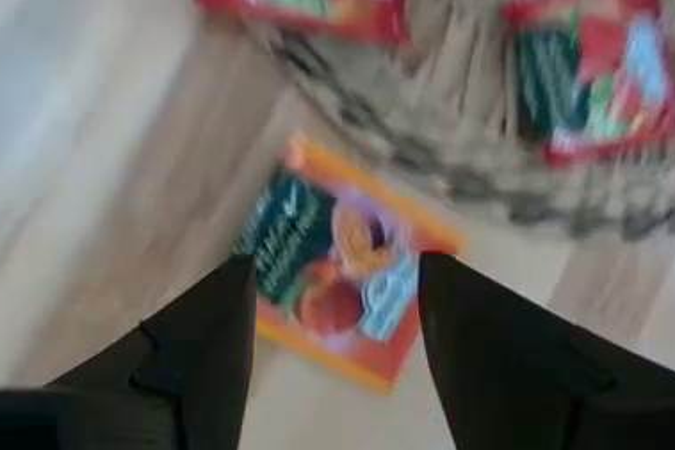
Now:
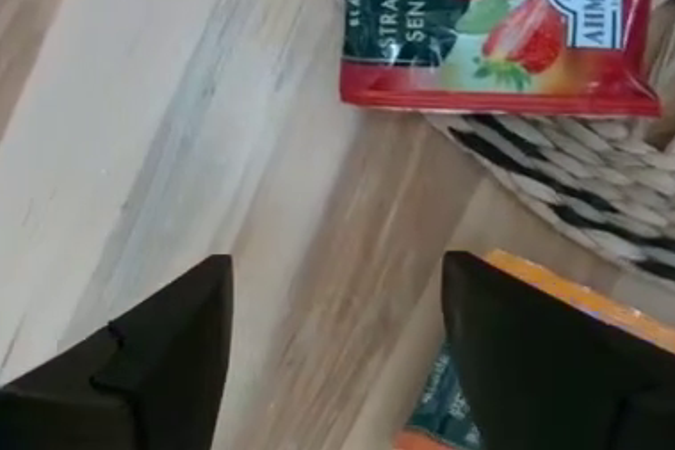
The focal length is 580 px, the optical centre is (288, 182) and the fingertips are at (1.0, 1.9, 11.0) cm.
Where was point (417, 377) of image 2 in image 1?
[233, 232]
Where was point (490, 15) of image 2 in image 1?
out of view
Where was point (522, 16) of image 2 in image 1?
out of view
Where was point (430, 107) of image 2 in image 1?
[258, 15]
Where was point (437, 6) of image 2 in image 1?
out of view
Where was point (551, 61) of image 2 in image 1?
out of view
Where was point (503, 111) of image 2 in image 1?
[309, 30]
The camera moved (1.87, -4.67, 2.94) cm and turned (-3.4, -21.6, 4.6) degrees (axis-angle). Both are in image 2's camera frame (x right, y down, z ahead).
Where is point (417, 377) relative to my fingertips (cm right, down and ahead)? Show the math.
In image 1: (233, 232)
Lens distortion: small
Without the rotation = (233, 232) rotated by (3.4, 21.6, -4.6) degrees = (459, 194)
Disparity in y = 194 - 377 = -183 px
Pixels from centre = 194 - 182 = 12 px
Depth = (focal length × move down - pixels from centre × move ahead) / disparity = (580 × (-4.67) - 12 × 2.94) / (-183) = (-2708.6 - 35.28) / (-183) = -2743.88 / (-183) = 15.0 cm
Right of the camera = (x - centre x) × depth / focal length = (417 - 288) × 15.0 / 580 = 3.3 cm
Down from the camera = (y - centre y) × depth / focal length = (377 - 182) × 15.0 / 580 = 5.0 cm
From the fingertips = (right, down, depth) - fingertips = (3.3, 5.0, 15.0) - (1.0, 1.9, 11.0) = (2.3, 3.1, 4.0) cm
Between the fingers? no
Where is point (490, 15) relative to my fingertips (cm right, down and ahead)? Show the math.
In image 1: out of view, so can't triangulate
Depth by eye ≈ 14.0 cm
Right of the camera = (x - centre x) × depth / focal length = (490 - 288) × 14.0 / 580 = 4.9 cm
Down from the camera = (y - centre y) × depth / focal length = (15 - 182) × 14.0 / 580 = -4.0 cm
From the fingertips = (right, down, depth) - fingertips = (4.9, -4.0, 14.0) - (1.0, 1.9, 11.0) = (3.9, -5.9, 3.0) cm
Between the fingers? no
